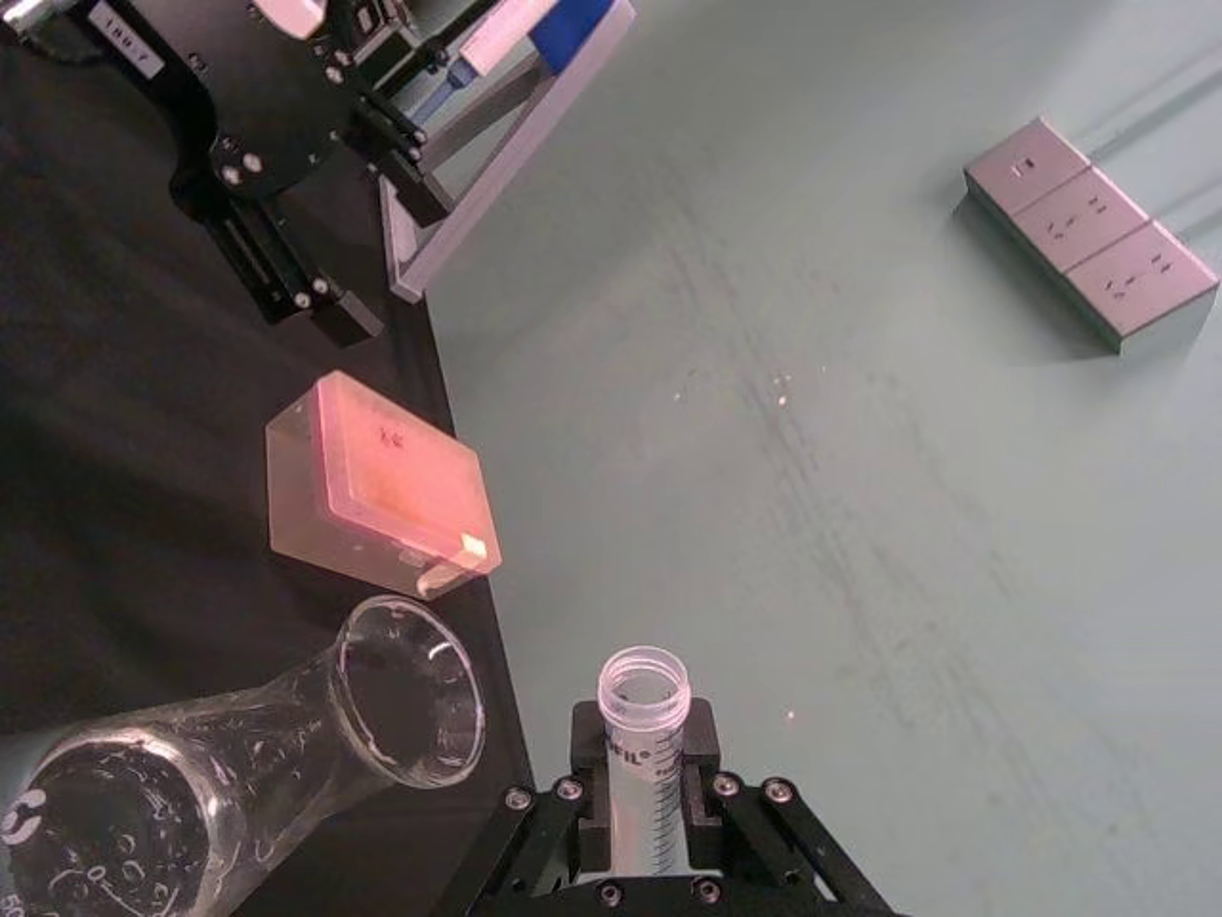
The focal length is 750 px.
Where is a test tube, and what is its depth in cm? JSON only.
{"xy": [642, 682], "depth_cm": 15.0}
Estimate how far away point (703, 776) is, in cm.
14.3
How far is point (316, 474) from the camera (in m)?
0.358
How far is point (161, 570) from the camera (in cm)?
30.5
